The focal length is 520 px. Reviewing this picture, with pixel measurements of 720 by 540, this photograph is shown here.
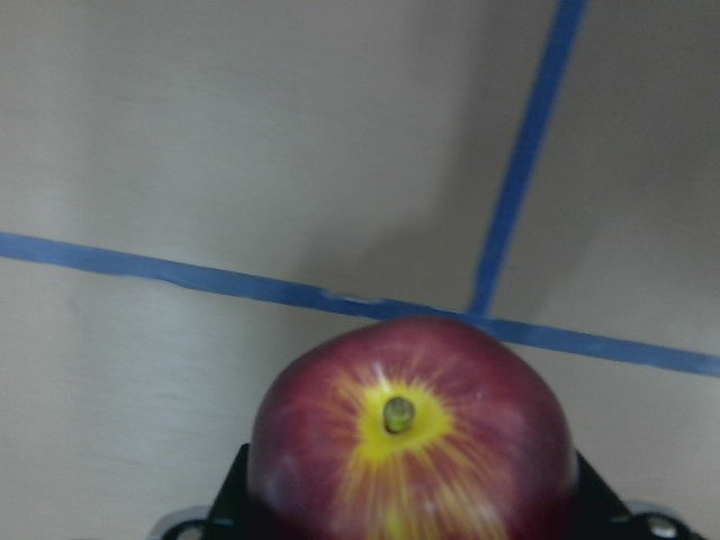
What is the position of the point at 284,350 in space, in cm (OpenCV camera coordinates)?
(-3.3, 3.3, 21.8)

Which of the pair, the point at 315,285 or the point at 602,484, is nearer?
the point at 602,484

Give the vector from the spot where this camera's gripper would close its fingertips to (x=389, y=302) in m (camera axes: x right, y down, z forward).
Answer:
(-0.002, -0.045, 0.052)

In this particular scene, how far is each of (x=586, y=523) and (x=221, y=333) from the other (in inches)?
5.87

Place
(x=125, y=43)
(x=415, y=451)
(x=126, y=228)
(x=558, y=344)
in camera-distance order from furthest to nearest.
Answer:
(x=558, y=344)
(x=126, y=228)
(x=125, y=43)
(x=415, y=451)

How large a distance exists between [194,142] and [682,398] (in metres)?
0.23

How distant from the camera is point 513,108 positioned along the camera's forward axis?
0.19m

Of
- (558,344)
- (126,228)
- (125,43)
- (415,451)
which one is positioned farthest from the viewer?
(558,344)

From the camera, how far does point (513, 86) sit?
188 mm

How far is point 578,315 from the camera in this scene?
8.54 inches

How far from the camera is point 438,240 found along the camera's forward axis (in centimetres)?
20.5

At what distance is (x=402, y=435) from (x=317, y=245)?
0.345 ft

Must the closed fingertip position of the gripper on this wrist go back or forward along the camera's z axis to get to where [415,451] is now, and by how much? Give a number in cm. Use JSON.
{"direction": "back", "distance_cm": 4.9}

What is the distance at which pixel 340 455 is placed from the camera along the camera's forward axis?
4.45 inches

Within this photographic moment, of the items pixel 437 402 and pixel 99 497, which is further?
pixel 99 497

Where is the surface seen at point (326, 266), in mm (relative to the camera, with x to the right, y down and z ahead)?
(-14, -2, 207)

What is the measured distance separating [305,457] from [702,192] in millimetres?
183

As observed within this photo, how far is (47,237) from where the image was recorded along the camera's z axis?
0.20 metres

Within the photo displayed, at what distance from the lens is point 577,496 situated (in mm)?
122

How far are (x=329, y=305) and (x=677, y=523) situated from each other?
0.14 metres

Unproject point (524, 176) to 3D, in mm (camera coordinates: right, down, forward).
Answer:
(61, -36, 198)

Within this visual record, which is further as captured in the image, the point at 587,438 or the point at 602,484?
the point at 587,438

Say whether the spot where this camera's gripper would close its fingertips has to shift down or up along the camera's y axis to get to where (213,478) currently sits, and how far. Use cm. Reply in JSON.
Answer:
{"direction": "down", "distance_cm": 3.6}

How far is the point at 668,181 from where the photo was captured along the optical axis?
0.657 ft

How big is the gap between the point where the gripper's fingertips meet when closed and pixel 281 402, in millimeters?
54

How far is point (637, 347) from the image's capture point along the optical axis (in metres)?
0.22
